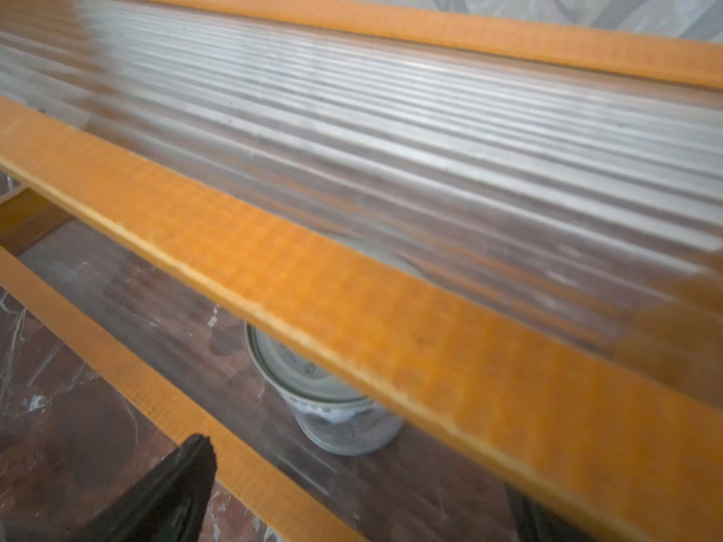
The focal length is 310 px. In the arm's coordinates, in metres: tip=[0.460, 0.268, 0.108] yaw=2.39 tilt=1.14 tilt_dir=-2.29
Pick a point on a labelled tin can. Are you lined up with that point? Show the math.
Labelled tin can: at (335, 407)
Where the gripper would land if lowered vertically: (358, 446)
Error right in the image ≈ -0.008 m
Error up in the image ≈ 0.012 m
Image right, in the arm's axes = (cos(yaw), sin(yaw)) = (cos(2.39), sin(2.39)) = (-0.731, 0.683)
Image up, in the arm's axes = (-sin(yaw), cos(yaw)) = (-0.683, -0.731)
Move = error right · image right + error up · image up = -0.008 · (-0.731, 0.683) + 0.012 · (-0.683, -0.731) = (-0.002, -0.014) m
Goal = tip + move = (0.460, 0.268) + (-0.002, -0.014) = (0.458, 0.254) m
Distance to move = √((-0.002)² + (-0.014)²) = 0.014 m
Lined up (within 0.02 m)? 0.014 < 0.02, so yes
